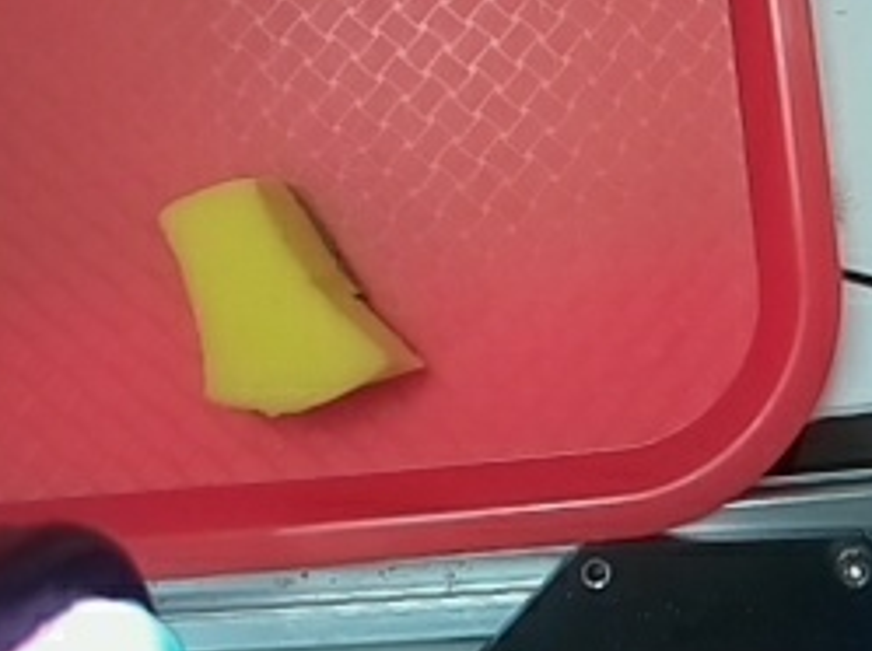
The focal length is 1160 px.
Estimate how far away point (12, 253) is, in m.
0.291
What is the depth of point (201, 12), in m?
0.294
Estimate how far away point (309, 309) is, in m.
0.259
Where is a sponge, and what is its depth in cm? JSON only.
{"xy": [281, 302], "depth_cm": 25.9}
